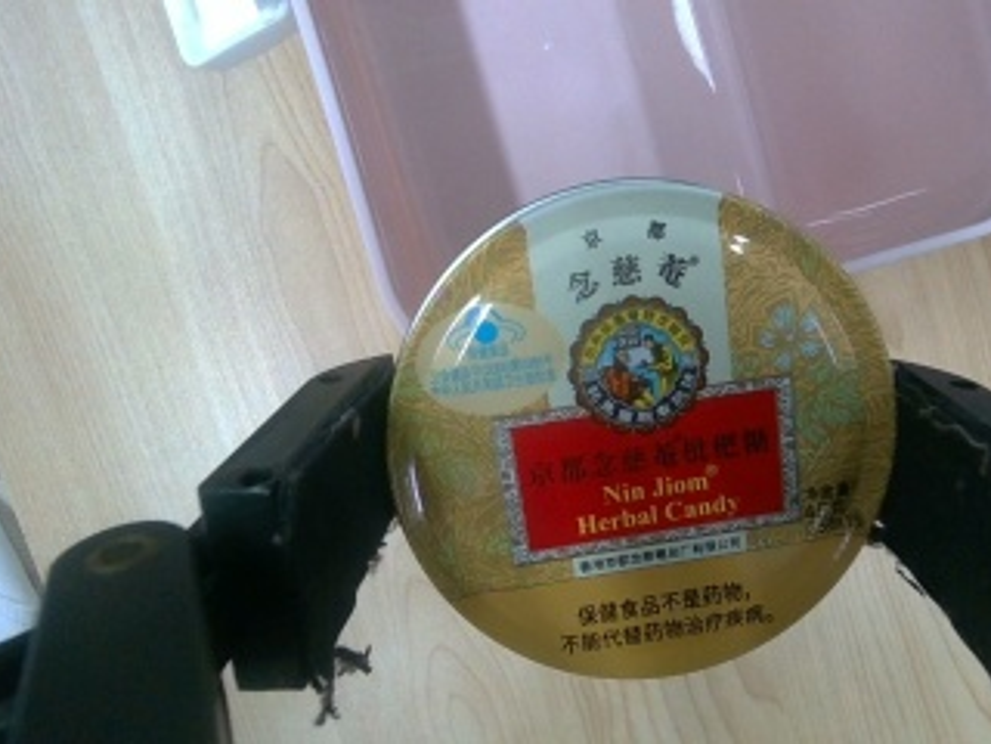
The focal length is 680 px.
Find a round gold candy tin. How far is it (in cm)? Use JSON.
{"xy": [642, 407], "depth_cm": 8.2}
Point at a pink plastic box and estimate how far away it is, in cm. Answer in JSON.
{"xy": [887, 116], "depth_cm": 19.7}
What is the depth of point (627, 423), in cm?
8.2
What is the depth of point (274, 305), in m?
0.25
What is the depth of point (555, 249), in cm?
7.9
